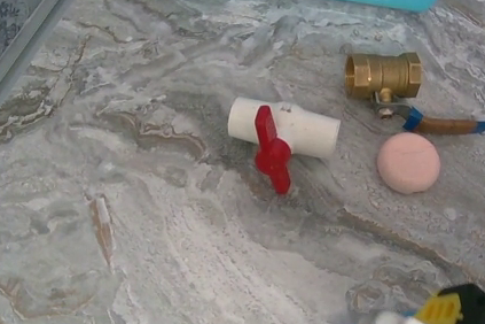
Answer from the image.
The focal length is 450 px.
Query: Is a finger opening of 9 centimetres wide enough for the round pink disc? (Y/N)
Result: Y.
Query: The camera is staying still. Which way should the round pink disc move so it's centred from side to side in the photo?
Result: Left.
